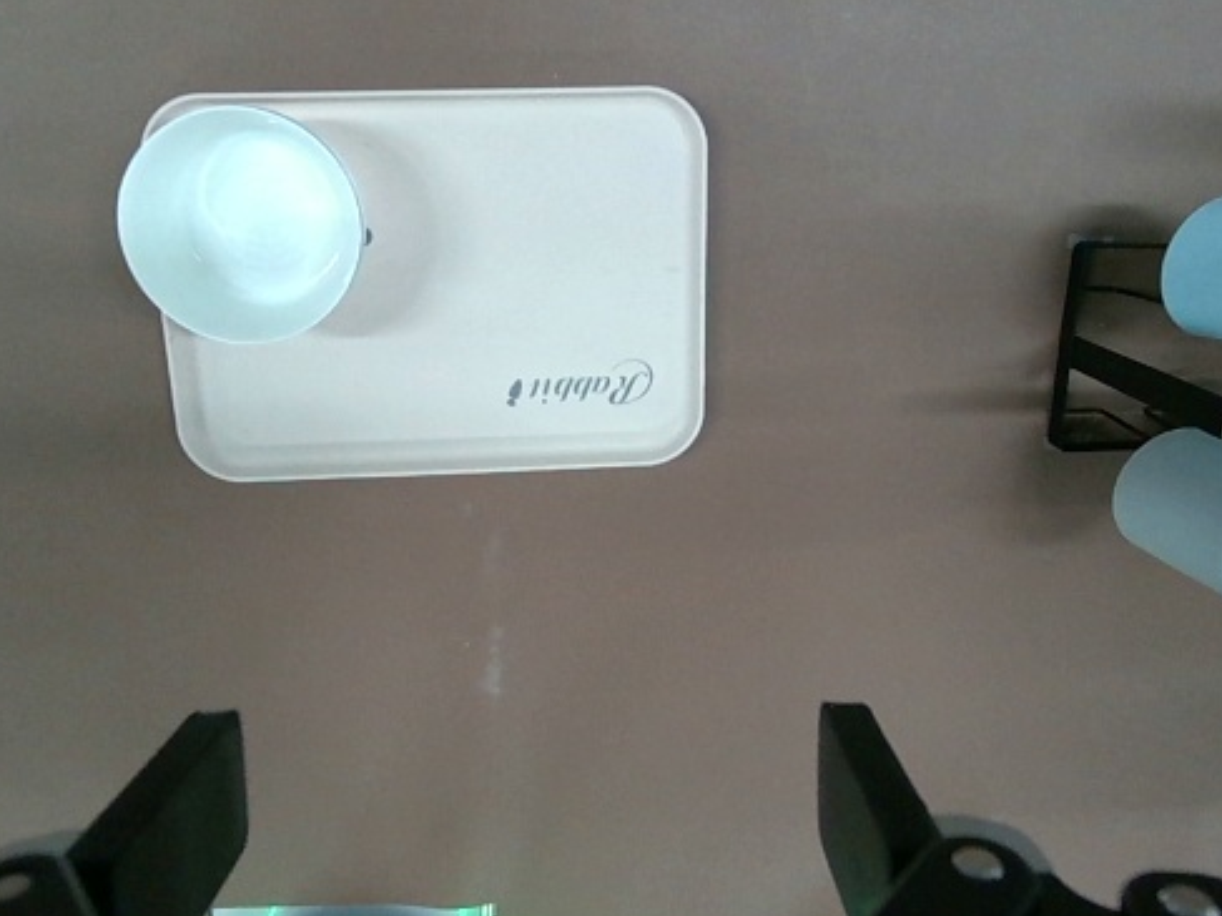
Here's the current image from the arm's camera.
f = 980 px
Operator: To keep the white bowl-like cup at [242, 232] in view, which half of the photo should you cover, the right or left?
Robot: Right
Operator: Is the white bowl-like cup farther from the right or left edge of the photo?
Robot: Right
